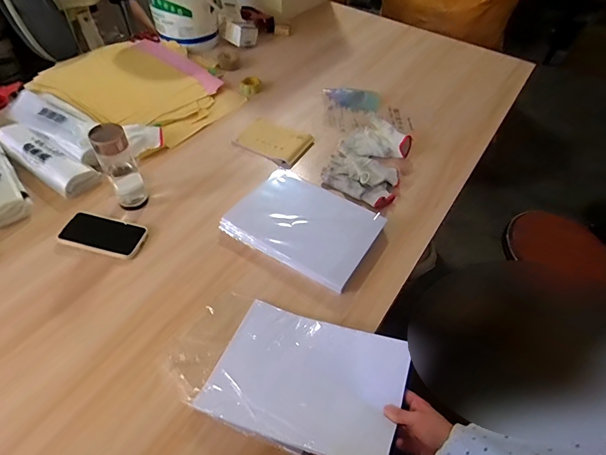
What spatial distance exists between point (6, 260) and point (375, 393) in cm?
72.9

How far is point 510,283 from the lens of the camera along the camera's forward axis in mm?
1657

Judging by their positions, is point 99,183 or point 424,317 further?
point 424,317

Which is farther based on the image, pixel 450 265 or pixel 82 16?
pixel 450 265

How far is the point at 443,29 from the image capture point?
1.917m

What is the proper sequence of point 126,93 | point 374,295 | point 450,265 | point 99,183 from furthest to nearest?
point 450,265 > point 126,93 > point 99,183 > point 374,295

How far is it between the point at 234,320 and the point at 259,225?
0.210 meters

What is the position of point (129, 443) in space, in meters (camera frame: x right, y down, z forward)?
(-0.250, 0.310, 0.541)

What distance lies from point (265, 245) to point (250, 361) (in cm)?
24.5

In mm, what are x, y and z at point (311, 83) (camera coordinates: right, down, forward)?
(37, -654, 1716)

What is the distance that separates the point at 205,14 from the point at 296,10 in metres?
0.415

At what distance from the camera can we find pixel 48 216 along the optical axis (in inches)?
32.27

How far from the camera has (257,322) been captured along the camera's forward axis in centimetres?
65.2

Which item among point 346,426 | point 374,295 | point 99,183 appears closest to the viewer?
point 346,426

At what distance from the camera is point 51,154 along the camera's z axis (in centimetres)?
86.9

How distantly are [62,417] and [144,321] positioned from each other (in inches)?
7.10

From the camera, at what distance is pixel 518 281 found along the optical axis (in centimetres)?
163.3

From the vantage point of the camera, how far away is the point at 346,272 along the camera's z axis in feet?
2.421

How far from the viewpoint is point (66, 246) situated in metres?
0.746

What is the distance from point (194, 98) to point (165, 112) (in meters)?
0.096

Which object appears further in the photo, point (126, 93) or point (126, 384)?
point (126, 93)

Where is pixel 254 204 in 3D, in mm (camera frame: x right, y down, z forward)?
(-108, -50, 838)

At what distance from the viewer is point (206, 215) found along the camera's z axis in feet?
2.748
